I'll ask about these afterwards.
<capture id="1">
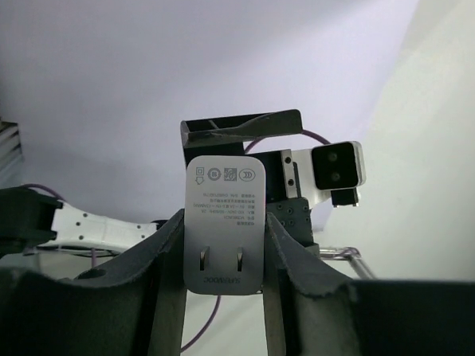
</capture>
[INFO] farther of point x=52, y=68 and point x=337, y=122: point x=337, y=122
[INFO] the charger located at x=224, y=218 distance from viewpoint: 12.0 centimetres
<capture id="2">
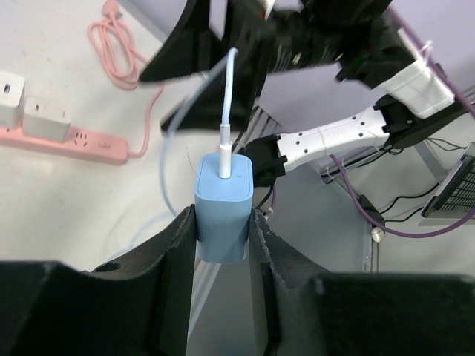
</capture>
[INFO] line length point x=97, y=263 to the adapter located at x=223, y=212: 37.7 centimetres
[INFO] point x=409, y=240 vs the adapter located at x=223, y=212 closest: the adapter located at x=223, y=212
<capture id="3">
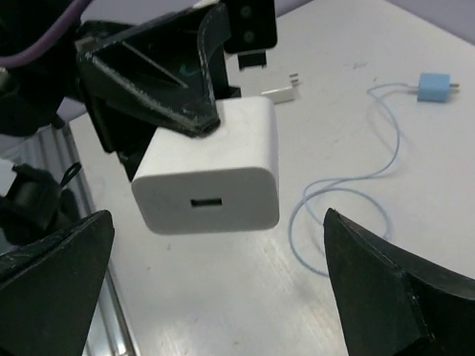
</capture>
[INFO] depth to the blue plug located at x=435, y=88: 57.6 centimetres
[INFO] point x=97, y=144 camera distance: 70.2 centimetres
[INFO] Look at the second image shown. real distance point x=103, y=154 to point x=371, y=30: 41.7 centimetres
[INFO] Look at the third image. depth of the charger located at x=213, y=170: 13.0 centimetres
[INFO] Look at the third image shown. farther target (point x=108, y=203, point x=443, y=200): point x=108, y=203
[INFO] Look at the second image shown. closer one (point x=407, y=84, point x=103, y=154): point x=407, y=84
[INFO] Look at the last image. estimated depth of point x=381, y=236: 48.2 centimetres
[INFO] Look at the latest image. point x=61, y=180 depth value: 64.1 centimetres
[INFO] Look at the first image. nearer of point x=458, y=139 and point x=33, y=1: point x=33, y=1
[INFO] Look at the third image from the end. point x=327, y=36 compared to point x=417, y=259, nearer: point x=327, y=36
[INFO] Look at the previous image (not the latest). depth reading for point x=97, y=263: 42.9 centimetres
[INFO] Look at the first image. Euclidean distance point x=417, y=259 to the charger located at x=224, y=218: 118.9 centimetres
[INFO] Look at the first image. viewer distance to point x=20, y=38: 60.1 centimetres
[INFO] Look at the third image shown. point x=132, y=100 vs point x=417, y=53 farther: point x=417, y=53
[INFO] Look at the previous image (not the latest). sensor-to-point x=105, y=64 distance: 58.3 centimetres
